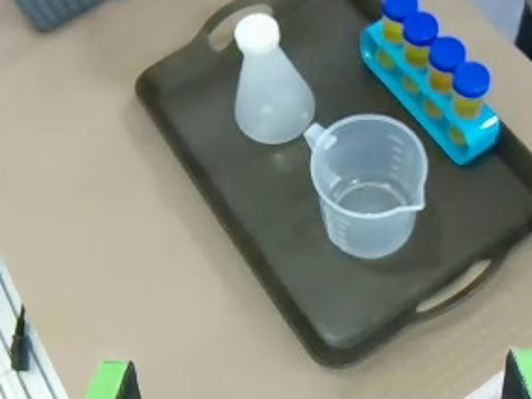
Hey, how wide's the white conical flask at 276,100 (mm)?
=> About 61 millimetres.
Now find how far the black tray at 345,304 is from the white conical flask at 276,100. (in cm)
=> About 20.4 centimetres.
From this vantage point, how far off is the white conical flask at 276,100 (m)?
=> About 0.650 metres.
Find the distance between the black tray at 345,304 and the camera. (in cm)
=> About 61.9 centimetres.
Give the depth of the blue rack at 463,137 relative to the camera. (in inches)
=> About 24.7 inches.
